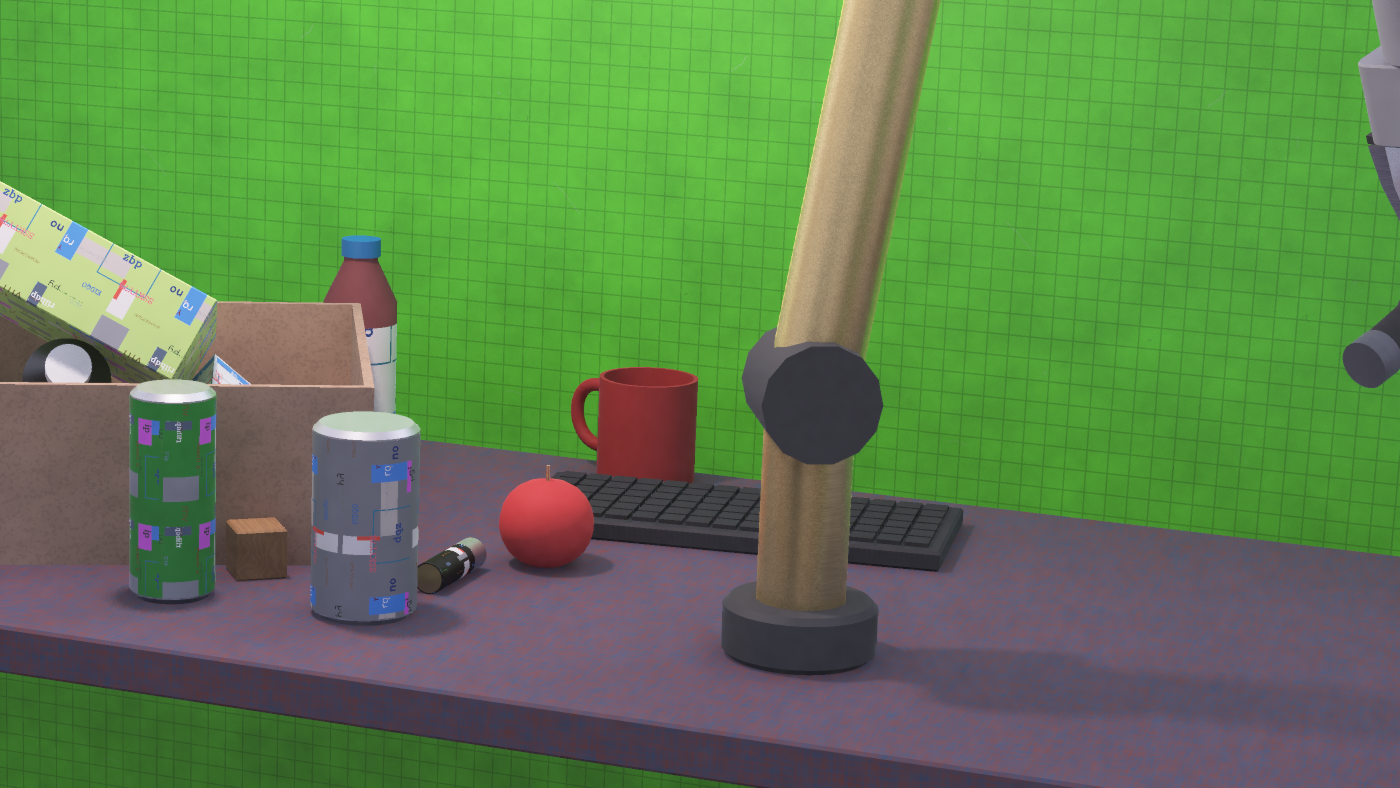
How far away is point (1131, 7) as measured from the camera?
7.460ft

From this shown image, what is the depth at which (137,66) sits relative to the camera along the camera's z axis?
8.396 ft

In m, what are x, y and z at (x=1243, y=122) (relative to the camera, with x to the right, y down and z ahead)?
(0.417, -0.208, 2.263)

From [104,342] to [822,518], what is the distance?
508mm

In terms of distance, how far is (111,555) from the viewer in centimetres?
192.3

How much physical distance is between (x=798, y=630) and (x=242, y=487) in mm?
409

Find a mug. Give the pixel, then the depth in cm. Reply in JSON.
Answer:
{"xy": [641, 422], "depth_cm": 216.2}

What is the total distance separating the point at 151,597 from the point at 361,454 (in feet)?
0.563

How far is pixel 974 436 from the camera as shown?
237.9 cm

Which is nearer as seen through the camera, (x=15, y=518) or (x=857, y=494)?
(x=15, y=518)

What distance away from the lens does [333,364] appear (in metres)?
2.214

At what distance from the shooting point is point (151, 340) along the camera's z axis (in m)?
1.935

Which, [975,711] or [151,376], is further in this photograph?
[151,376]

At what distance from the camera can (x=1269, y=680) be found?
5.838ft

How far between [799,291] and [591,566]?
1.061 feet

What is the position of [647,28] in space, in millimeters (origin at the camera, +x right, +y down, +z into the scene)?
(-43, -298, 2403)

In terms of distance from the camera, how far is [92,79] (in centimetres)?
257.6

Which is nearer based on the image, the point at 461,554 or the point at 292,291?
the point at 461,554
